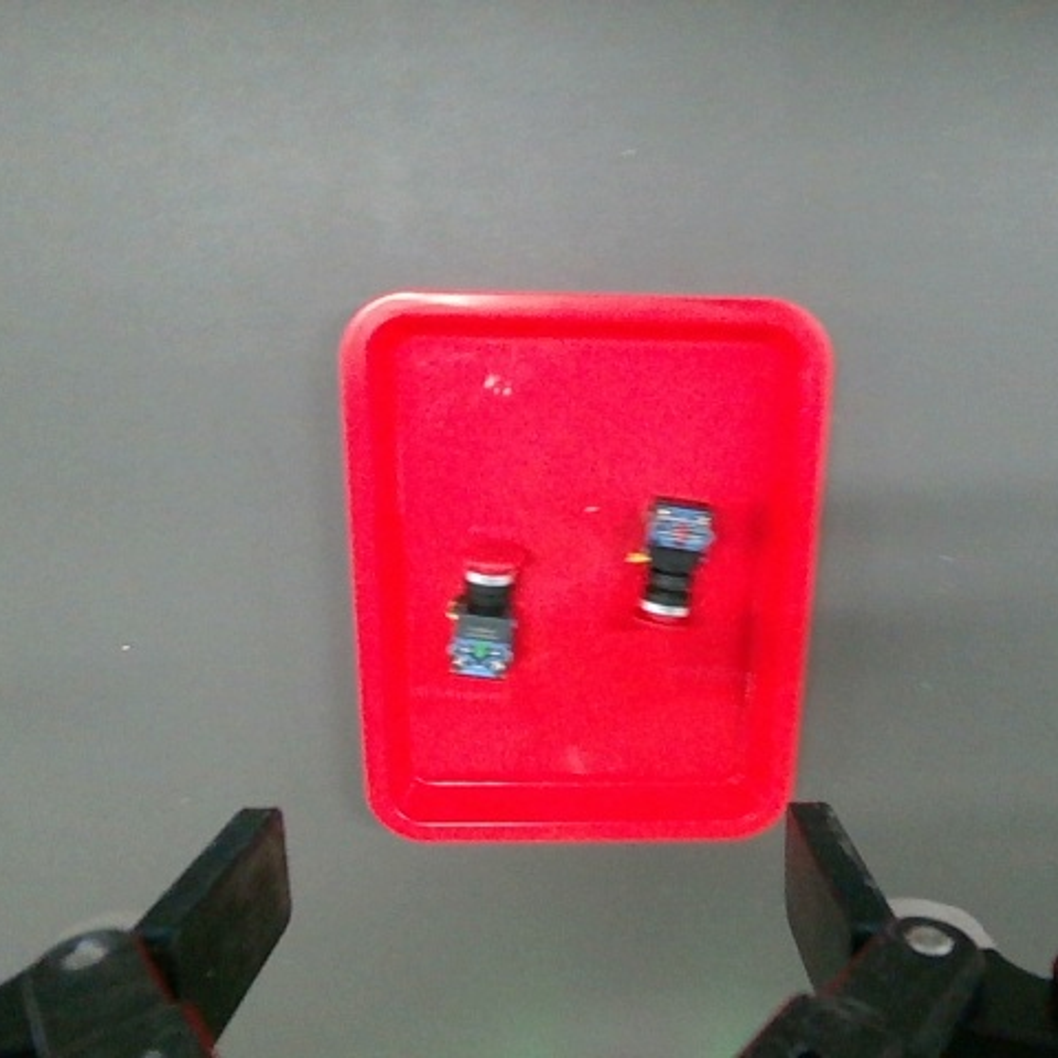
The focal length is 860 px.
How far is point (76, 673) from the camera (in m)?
0.525
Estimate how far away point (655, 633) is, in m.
0.534
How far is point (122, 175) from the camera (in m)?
0.452
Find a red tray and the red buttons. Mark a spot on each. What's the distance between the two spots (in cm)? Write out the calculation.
Red tray: pixel (587, 417), depth: about 49.5 cm
Red buttons: pixel (479, 627), depth: about 50.8 cm
Offset across the image: about 13.8 cm
Depth offset = 50.8 - 49.5 = 1.3 cm
Straight-line distance = sqrt(offset across the image^2 + depth offset^2) = sqrt(13.8^2 + 1.3^2) = 13.9 cm
